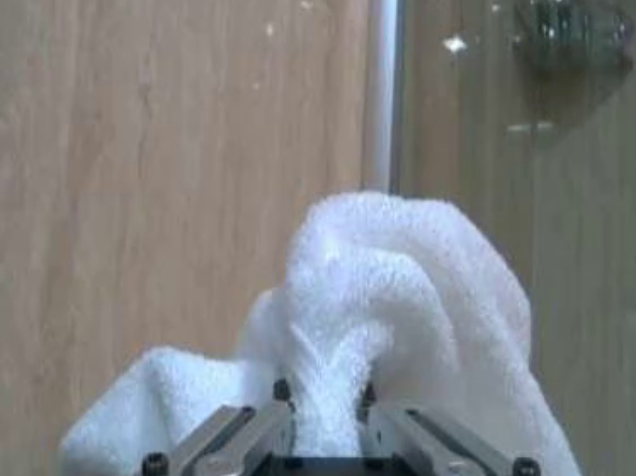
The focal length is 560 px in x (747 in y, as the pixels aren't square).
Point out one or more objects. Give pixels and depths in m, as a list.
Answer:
- cloth [388, 308]: 0.200 m

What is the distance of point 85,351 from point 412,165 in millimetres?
470

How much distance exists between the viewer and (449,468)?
138 mm

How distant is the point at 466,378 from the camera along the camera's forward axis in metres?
0.22

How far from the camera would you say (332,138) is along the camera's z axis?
71.1 cm

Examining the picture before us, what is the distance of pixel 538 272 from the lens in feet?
2.14

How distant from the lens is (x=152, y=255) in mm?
486

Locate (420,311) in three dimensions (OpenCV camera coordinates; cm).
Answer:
(3.7, 2.0, 20.6)

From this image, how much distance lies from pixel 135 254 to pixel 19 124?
0.405ft

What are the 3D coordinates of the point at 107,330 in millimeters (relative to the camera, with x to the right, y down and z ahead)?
(-173, 57, 451)

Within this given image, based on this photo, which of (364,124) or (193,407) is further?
(364,124)

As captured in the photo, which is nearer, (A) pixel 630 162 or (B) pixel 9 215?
(B) pixel 9 215

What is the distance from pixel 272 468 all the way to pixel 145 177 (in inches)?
14.43

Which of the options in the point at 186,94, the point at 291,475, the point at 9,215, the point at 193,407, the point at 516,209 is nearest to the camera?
the point at 291,475

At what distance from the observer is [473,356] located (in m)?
0.22

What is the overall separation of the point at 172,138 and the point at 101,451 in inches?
12.56

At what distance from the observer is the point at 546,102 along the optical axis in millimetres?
665

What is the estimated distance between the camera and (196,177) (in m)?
0.53
